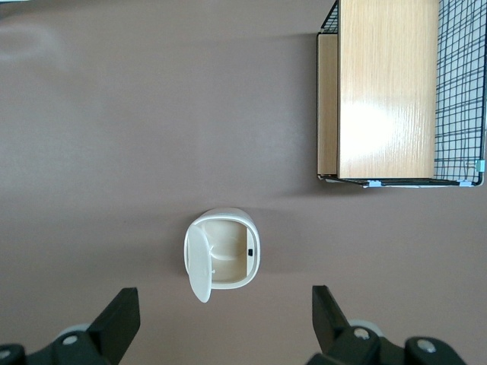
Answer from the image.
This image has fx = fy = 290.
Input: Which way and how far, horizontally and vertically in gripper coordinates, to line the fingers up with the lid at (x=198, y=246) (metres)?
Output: 0.075 m to the left / 0.102 m down
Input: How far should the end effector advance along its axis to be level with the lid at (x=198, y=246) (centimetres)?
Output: 34.3 cm
